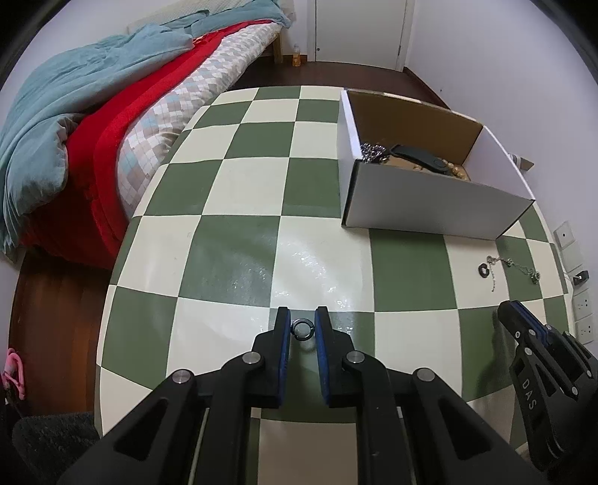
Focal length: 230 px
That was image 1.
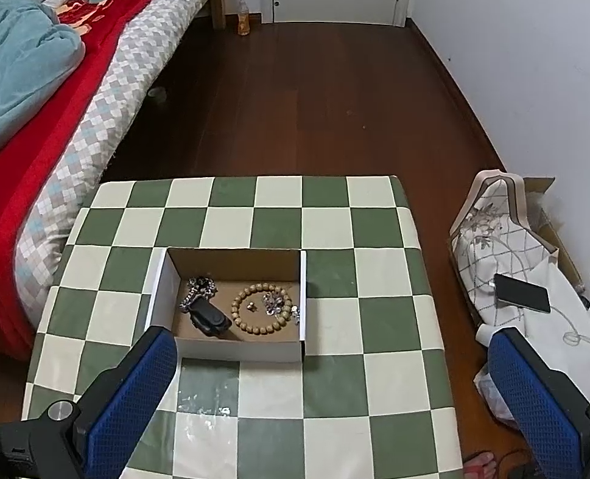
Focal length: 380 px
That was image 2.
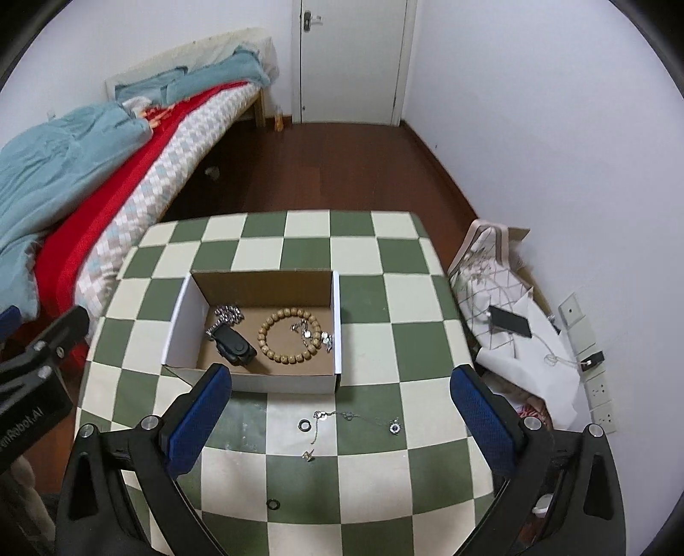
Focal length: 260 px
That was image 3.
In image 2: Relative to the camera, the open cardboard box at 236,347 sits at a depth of 39.3 cm.
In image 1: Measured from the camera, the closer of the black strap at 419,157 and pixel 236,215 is the black strap at 419,157.
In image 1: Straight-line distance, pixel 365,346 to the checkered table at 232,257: 11.8 cm.
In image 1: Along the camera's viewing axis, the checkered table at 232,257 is 17.2 cm out.
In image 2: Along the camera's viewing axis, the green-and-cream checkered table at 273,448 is 36.9 cm out.
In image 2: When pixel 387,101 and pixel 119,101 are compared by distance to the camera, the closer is pixel 119,101.
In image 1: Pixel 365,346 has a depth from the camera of 14.0 cm.
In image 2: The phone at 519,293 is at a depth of 72.1 cm.
